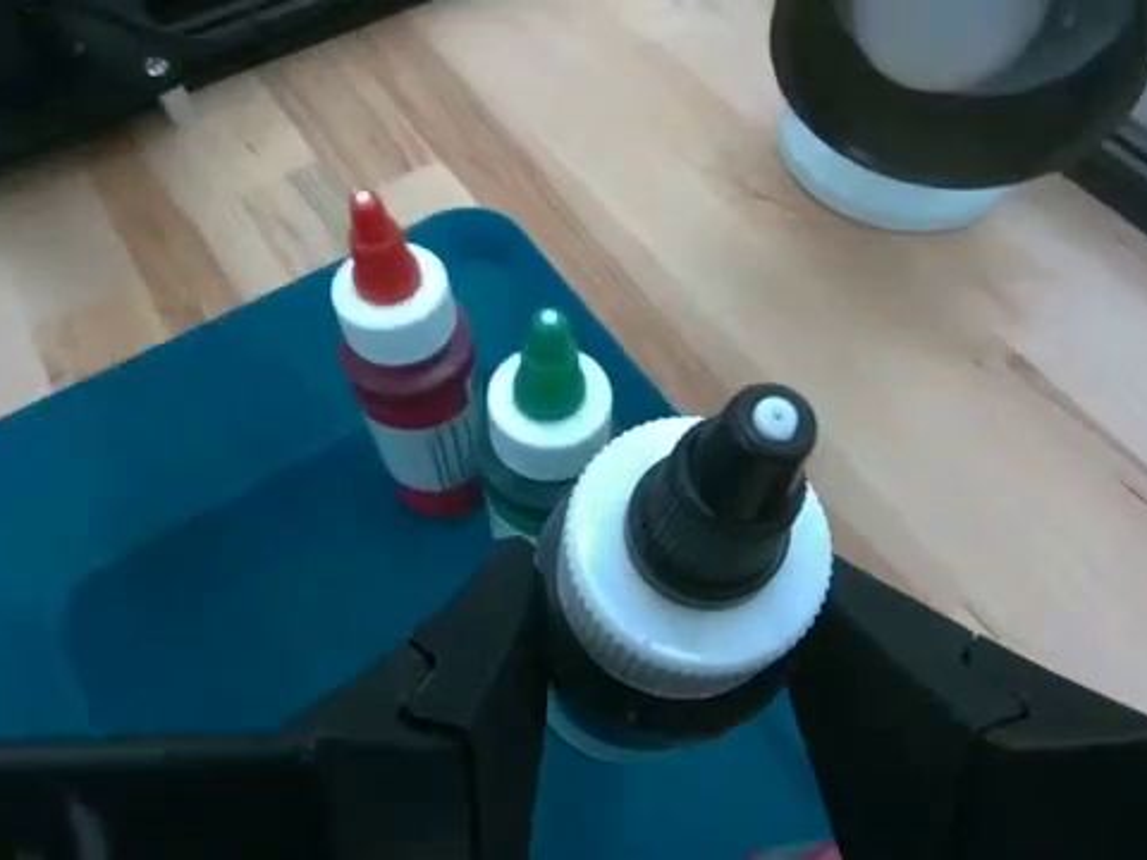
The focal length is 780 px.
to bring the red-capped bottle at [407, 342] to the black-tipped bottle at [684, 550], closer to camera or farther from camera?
Closer.
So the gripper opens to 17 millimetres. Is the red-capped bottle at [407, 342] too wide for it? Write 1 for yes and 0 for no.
1
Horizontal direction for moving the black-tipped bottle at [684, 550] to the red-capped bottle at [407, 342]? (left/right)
Left.
